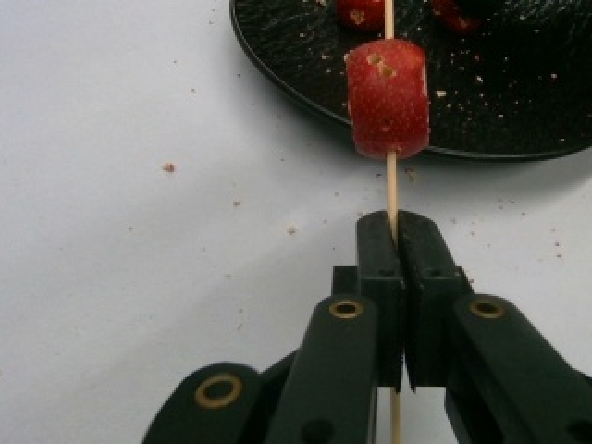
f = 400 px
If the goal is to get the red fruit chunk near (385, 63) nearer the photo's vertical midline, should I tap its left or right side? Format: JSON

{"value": "right"}

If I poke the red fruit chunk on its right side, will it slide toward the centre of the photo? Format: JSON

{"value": "yes"}

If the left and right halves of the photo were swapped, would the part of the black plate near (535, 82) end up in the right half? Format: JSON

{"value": "no"}

